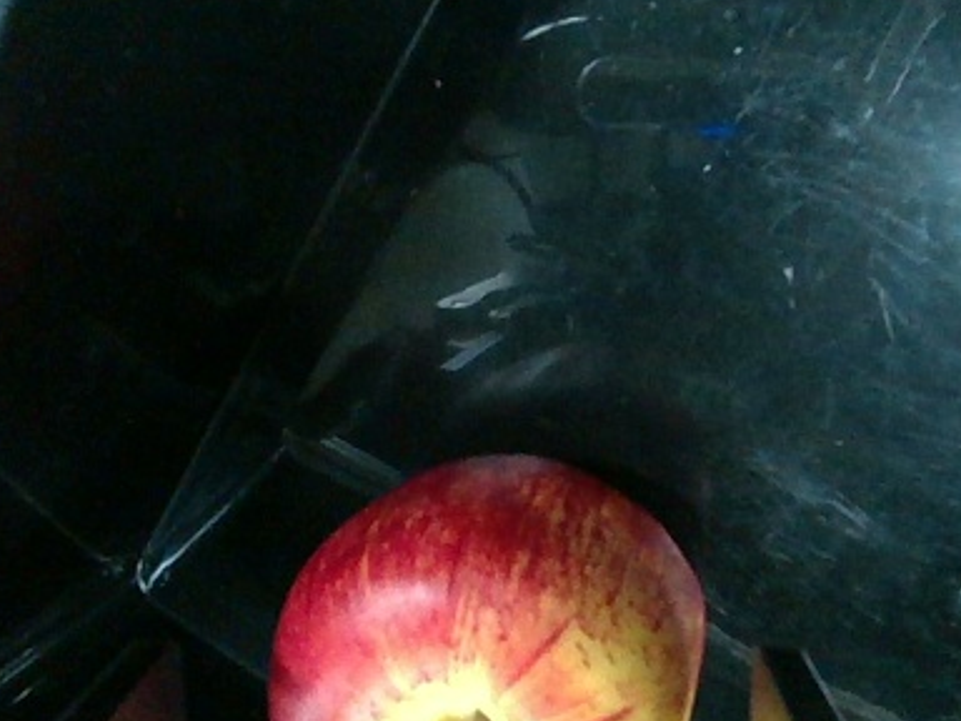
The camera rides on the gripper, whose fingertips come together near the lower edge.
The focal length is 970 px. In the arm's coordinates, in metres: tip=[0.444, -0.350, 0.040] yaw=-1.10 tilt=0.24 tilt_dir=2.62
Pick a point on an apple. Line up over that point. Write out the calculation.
Apple: at (484, 659)
Where the gripper would land: (467, 705)
Gap right in the image ≈ 0.008 m
Gap up in the image ≈ 0.021 m
Image right, in the arm's axes = (cos(yaw), sin(yaw)) = (cos(-1.10), sin(-1.10)) = (0.454, -0.891)
Image up, in the arm's axes = (-sin(yaw), cos(yaw)) = (0.891, 0.454)
Move = gap right · image right + gap up · image up = 0.008 · (0.454, -0.891) + 0.021 · (0.891, 0.454) = (0.022, 0.002) m
Target = tip + move = (0.444, -0.350) + (0.022, 0.002) = (0.466, -0.348) m
Length of the move = √(0.022² + 0.002²) = 0.022 m
Lined up before moving (within 0.02 m)? 0.022 ≥ 0.02, so no
